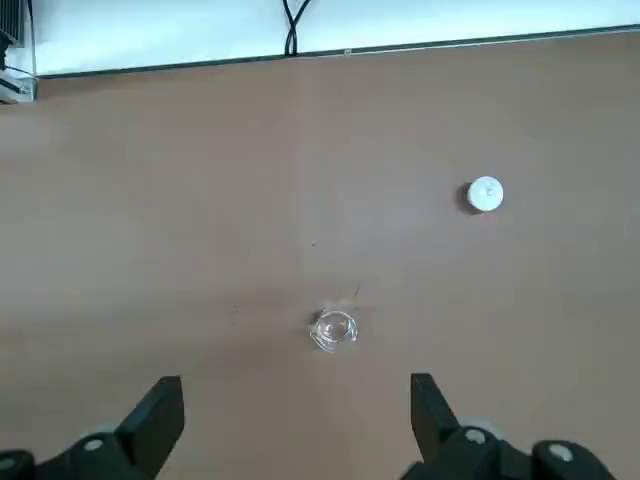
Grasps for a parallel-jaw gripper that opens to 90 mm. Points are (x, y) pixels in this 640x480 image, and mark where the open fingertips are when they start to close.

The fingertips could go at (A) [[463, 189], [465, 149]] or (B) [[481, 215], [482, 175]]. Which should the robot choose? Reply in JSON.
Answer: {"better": "B", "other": "finger_hits_object"}

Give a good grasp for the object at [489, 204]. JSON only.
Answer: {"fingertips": [[472, 174], [489, 216]]}

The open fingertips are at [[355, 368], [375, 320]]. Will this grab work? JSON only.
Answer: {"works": false, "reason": "misses"}

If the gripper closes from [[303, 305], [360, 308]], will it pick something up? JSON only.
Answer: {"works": false, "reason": "slips"}

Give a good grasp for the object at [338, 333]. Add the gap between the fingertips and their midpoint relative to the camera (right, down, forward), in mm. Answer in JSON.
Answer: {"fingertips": [[304, 329], [361, 326]], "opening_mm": 88, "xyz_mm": [18, 133, 598]}

